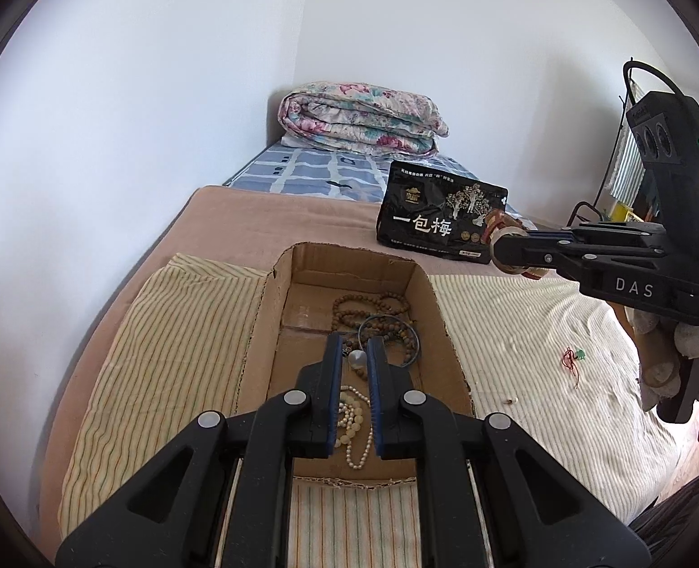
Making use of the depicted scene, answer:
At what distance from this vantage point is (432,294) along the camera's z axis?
0.298 m

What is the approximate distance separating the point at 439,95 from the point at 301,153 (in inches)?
39.40

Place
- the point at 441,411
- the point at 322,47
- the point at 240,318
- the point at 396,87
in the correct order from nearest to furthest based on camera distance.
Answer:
1. the point at 441,411
2. the point at 240,318
3. the point at 322,47
4. the point at 396,87

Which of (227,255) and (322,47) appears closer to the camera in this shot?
(227,255)

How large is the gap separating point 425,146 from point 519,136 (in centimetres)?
97.5

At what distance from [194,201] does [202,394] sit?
0.426 metres

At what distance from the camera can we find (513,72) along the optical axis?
1161 millimetres

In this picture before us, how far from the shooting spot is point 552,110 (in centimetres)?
128.4

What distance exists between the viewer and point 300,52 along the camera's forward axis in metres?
1.143

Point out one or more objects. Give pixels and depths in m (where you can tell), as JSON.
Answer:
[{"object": "white pearl strand", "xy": [352, 417]}, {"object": "black printed bag", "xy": [442, 219], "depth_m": 0.469}, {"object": "striped cloth", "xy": [171, 332], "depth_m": 0.263}, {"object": "dark bangle", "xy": [388, 336]}, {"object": "open cardboard box", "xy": [424, 304], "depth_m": 0.312}, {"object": "folded floral quilt", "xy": [361, 120], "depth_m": 1.029}]

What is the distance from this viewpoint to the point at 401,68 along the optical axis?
4.012ft

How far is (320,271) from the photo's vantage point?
0.355 m

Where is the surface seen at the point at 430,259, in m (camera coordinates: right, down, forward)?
(0.144, -0.042, 0.479)

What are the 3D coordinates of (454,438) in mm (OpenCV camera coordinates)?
(28, 41, 62)

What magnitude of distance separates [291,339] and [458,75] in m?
1.763

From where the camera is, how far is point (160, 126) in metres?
0.325

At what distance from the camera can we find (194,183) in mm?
508

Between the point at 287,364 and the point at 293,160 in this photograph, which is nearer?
the point at 287,364
